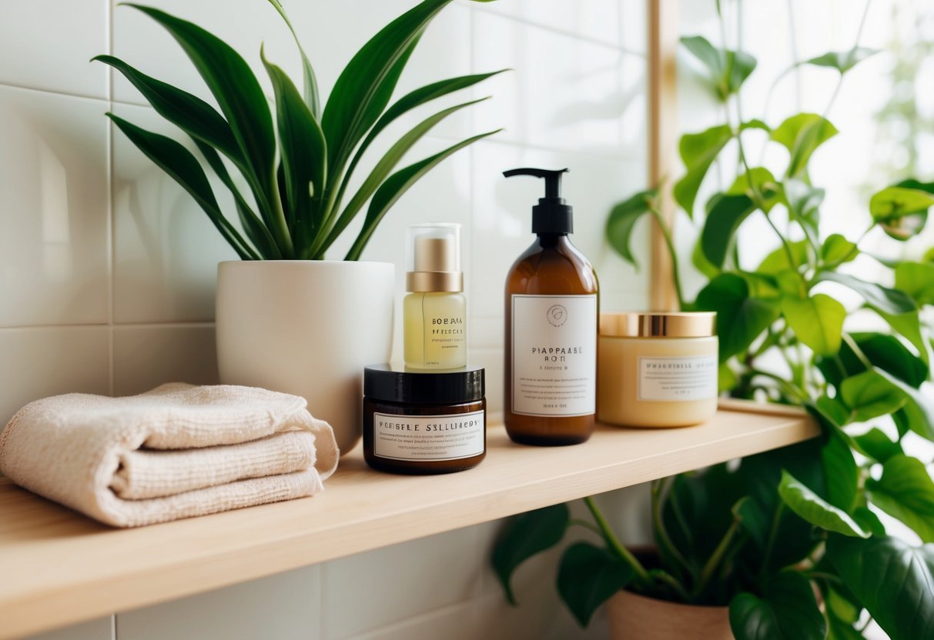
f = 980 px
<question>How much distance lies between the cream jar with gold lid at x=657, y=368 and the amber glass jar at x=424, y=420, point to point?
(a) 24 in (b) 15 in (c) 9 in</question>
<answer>c</answer>
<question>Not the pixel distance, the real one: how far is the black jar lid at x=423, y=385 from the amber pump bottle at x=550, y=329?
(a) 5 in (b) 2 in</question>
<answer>a</answer>
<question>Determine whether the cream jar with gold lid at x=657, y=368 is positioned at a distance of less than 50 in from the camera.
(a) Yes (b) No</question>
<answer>a</answer>
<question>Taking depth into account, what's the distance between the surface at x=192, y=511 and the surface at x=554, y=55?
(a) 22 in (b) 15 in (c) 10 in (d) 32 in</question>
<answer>a</answer>
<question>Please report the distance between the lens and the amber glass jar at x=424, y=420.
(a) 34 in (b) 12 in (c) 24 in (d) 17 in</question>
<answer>c</answer>
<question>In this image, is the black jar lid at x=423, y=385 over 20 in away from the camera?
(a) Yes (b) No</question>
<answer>a</answer>
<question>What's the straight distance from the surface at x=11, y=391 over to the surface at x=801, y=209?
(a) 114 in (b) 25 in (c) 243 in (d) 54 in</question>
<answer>b</answer>
